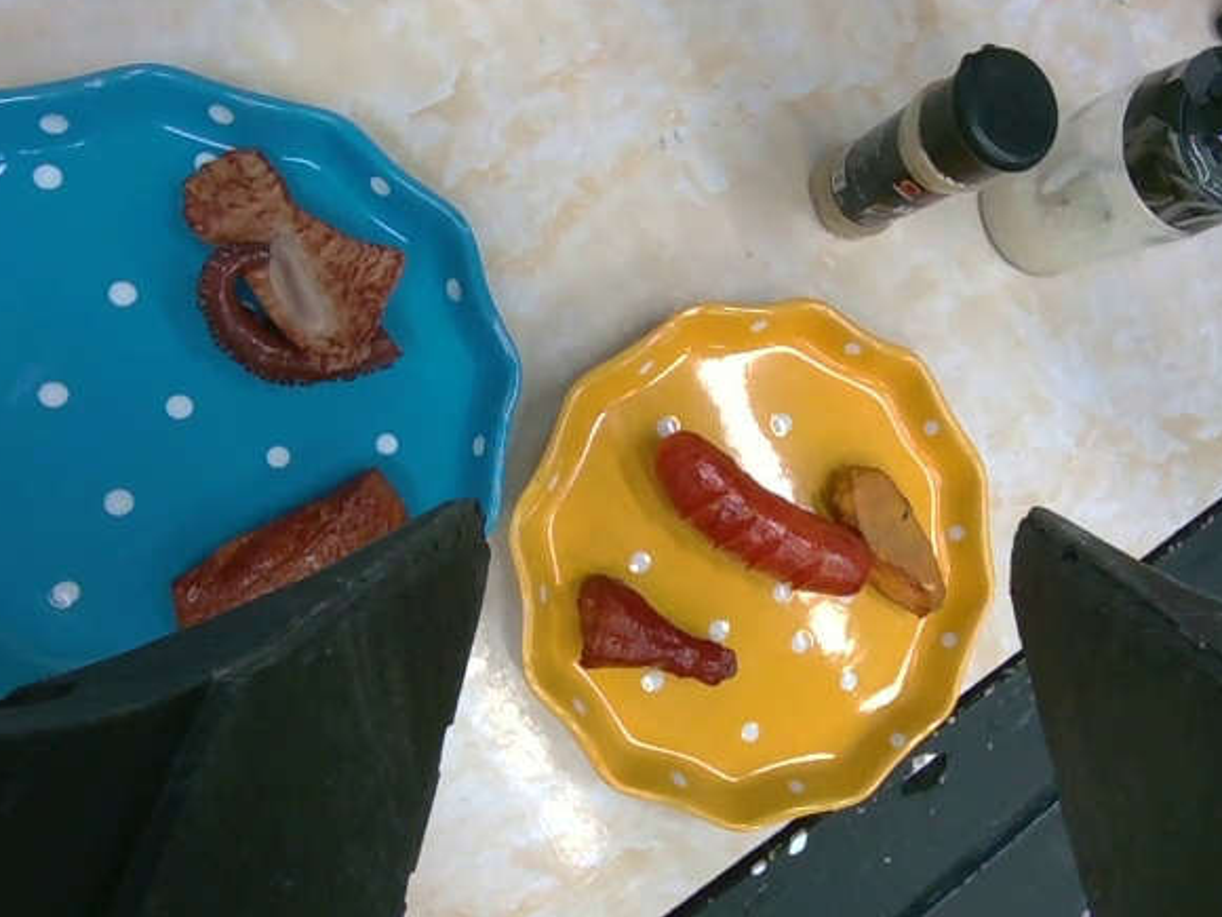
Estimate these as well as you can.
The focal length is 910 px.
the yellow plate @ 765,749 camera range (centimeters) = 35.1
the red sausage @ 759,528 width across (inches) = 1.0
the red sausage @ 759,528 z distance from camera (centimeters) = 32.4
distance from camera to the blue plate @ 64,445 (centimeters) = 27.0
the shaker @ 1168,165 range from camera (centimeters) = 31.8
